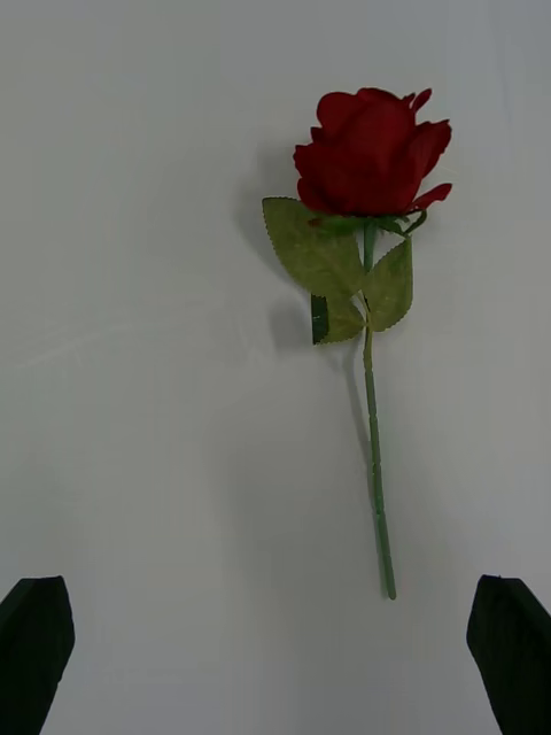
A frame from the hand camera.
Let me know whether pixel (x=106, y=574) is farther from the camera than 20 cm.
Yes.
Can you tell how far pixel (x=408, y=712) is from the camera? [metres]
0.319 m.
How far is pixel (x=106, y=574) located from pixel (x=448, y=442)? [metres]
0.237 m.
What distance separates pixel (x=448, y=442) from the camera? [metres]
0.316 m.
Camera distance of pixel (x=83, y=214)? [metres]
0.245 m.
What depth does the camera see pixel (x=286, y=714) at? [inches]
11.6 in.
